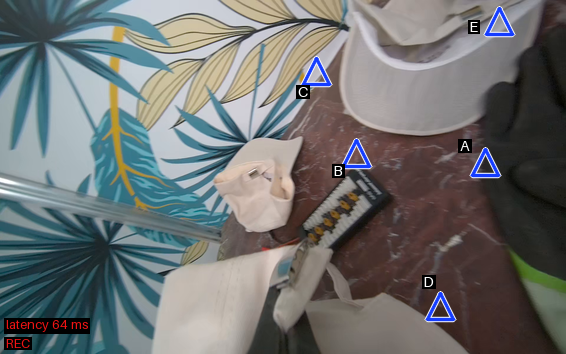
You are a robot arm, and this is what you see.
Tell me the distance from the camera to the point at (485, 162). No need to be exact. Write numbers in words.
nineteen centimetres
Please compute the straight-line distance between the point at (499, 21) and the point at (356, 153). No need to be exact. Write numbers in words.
twenty centimetres
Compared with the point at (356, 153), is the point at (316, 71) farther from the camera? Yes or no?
yes
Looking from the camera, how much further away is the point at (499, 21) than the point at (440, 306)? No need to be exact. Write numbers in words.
three centimetres
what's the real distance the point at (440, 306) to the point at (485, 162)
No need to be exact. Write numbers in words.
thirteen centimetres
